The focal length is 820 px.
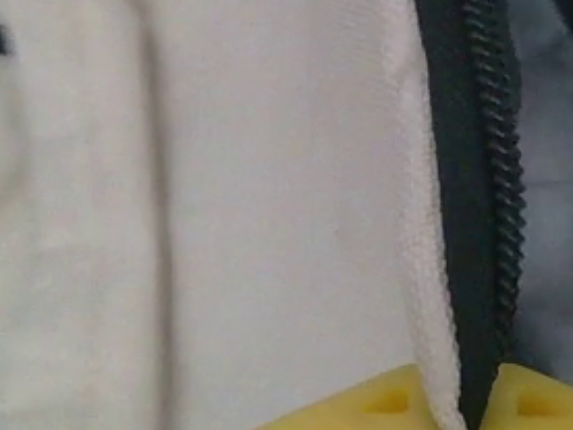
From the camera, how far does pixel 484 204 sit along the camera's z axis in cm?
7.9

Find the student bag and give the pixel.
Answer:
(252, 127)

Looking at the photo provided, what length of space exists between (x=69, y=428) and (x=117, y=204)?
5.9cm

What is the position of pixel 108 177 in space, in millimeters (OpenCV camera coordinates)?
(-49, -11, 243)

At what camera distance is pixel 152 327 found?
0.761 ft

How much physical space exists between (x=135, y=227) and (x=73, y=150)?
0.029 meters

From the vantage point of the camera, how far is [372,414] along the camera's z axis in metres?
0.081

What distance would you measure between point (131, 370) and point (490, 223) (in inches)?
6.52

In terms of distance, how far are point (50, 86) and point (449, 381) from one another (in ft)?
0.656

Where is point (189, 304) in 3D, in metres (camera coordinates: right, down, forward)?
(-0.025, 0.023, 0.234)

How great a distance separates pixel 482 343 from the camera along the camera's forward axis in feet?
0.250

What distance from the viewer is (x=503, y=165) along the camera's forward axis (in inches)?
3.15

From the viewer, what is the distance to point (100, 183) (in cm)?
24.3

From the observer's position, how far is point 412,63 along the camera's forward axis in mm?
81

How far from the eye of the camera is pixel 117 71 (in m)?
0.253
